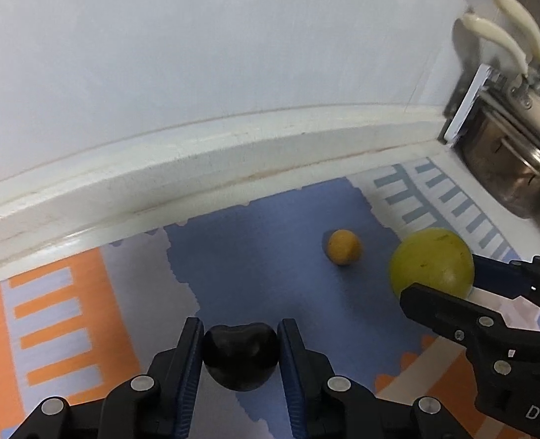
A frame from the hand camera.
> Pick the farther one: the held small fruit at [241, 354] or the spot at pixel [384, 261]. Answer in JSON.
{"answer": "spot at pixel [384, 261]"}
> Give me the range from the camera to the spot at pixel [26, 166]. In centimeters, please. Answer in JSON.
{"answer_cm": 16.0}
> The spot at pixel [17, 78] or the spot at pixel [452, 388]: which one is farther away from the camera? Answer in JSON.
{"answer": "spot at pixel [452, 388]"}
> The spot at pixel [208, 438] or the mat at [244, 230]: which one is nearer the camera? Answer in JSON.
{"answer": "spot at pixel [208, 438]"}
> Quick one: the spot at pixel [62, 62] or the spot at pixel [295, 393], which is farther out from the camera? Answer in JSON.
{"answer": "spot at pixel [62, 62]"}
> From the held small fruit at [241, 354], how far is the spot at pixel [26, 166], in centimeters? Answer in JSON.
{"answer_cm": 19.1}
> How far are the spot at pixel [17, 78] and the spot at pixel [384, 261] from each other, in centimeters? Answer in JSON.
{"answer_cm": 30.2}
